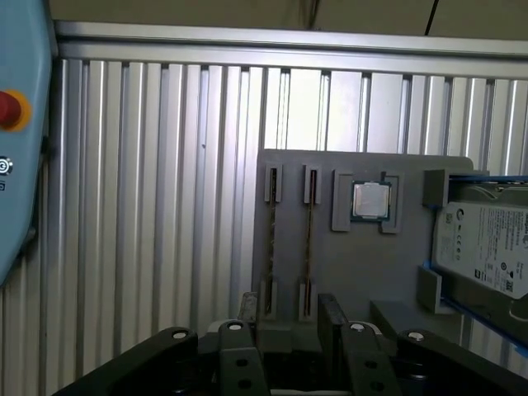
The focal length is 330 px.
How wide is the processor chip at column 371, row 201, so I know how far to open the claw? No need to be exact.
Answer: About 3 centimeters
